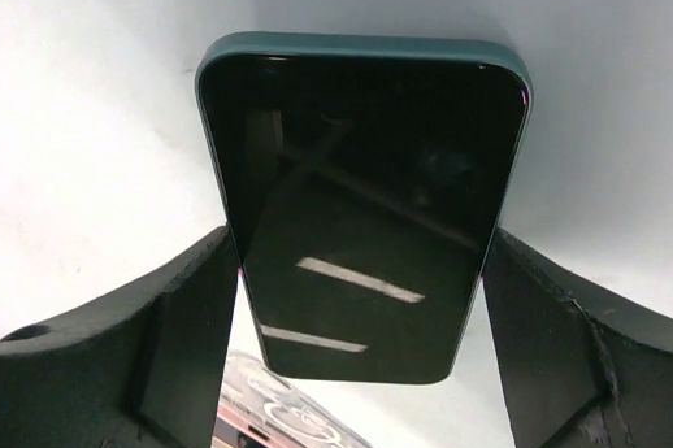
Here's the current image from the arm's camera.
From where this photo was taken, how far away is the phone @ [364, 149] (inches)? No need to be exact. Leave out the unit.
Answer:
5
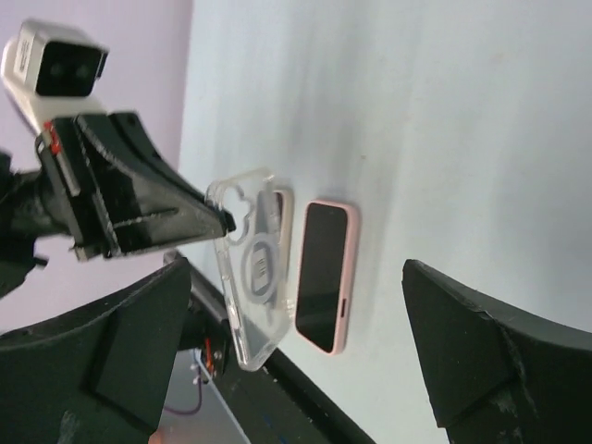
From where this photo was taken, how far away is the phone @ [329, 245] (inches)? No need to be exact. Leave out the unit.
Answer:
14
